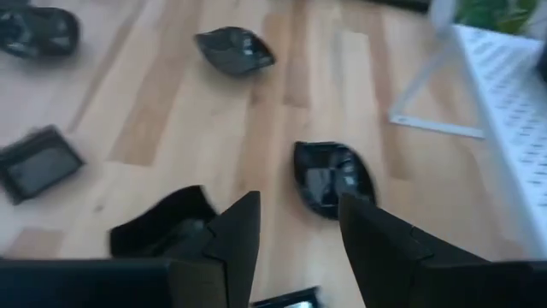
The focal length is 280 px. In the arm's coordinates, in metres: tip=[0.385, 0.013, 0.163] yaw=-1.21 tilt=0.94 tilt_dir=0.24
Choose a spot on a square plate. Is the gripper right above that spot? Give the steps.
Square plate: pixel (162, 232)
Spot straight below the gripper: (254, 277)
Gap right in the image ≈ -0.085 m
Gap up in the image ≈ 0.034 m
Image right, in the arm's axes = (cos(yaw), sin(yaw)) = (cos(-1.21), sin(-1.21)) = (0.353, -0.936)
Image up, in the arm's axes = (-sin(yaw), cos(yaw)) = (0.936, 0.353)
Move = gap right * image right + gap up * image up = -0.085 * (0.353, -0.936) + 0.034 * (0.936, 0.353) = (0.002, 0.092) m
New position = tip + move = (0.385, 0.013) + (0.002, 0.092) = (0.387, 0.105) m
Distance to move = sqrt(0.002^2 + 0.092^2) = 0.092 m
Lined up (within 0.02 m)? 0.092 >= 0.02, so no
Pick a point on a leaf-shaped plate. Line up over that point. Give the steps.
Leaf-shaped plate: pixel (333, 175)
Spot straight below the gripper: (254, 277)
Gap right in the image ≈ 0.078 m
Gap up in the image ≈ 0.098 m
Image right, in the arm's axes = (cos(yaw), sin(yaw)) = (cos(-1.21), sin(-1.21)) = (0.353, -0.936)
Image up, in the arm's axes = (-sin(yaw), cos(yaw)) = (0.936, 0.353)
Move = gap right * image right + gap up * image up = 0.078 * (0.353, -0.936) + 0.098 * (0.936, 0.353) = (0.119, -0.038) m
New position = tip + move = (0.385, 0.013) + (0.119, -0.038) = (0.504, -0.025) m
Distance to move = sqrt(0.119^2 + (-0.038)^2) = 0.125 m
Lined up before the move (within 0.02 m)? 0.125 >= 0.02, so no
